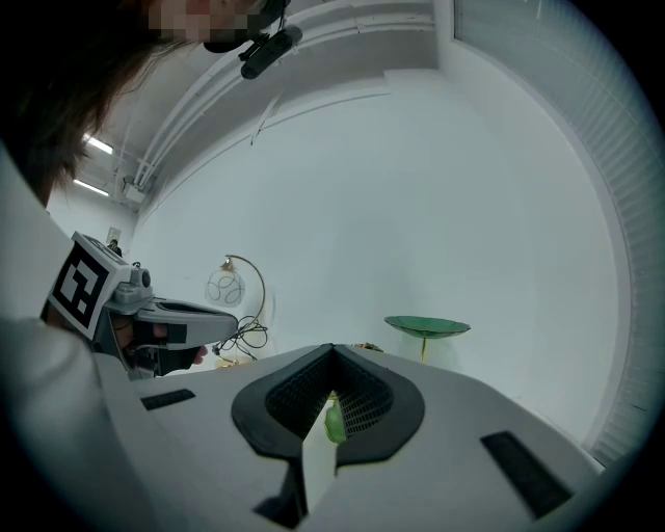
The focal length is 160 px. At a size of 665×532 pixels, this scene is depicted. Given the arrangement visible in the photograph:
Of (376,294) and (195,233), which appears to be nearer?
(376,294)

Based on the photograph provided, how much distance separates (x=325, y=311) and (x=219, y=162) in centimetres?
139.5

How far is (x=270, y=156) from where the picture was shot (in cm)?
72.4

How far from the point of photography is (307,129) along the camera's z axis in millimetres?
683

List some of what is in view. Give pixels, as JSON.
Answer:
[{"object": "raised leaf", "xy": [426, 327]}]

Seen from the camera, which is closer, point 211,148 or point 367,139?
point 367,139

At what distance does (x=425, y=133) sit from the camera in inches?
18.54

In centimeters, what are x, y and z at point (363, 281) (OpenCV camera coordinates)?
(8.8, 3.8, 46.1)

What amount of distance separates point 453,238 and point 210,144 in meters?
2.180

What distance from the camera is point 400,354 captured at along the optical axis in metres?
0.389

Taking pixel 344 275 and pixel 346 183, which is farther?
pixel 346 183

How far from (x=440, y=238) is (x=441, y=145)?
0.398 metres

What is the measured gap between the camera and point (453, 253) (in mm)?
388

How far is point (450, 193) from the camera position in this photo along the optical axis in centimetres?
41.3

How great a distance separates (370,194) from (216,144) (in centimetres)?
167.2

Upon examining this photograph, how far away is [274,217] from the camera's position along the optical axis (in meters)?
0.616

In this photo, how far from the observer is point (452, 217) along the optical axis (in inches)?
15.85

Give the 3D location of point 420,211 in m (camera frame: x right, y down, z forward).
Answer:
(0.271, -0.178, 0.439)
